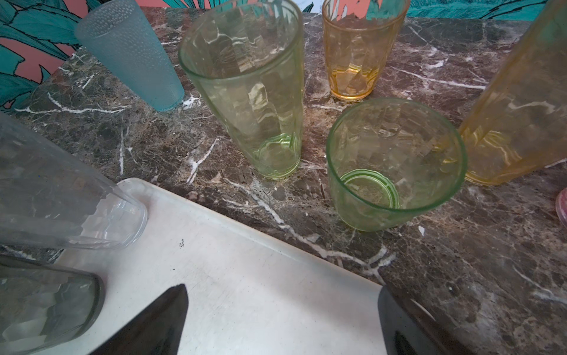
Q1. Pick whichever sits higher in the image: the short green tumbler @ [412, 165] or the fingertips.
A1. the short green tumbler @ [412, 165]

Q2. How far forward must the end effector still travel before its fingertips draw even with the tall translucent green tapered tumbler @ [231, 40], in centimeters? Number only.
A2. 12.8

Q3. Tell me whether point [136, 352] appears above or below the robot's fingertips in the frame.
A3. below

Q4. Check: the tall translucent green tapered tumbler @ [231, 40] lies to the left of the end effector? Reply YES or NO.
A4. YES

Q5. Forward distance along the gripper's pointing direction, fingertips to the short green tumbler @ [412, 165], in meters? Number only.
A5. 0.096

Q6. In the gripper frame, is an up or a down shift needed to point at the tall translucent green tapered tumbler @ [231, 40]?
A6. up

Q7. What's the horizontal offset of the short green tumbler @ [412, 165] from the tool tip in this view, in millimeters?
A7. right: 111

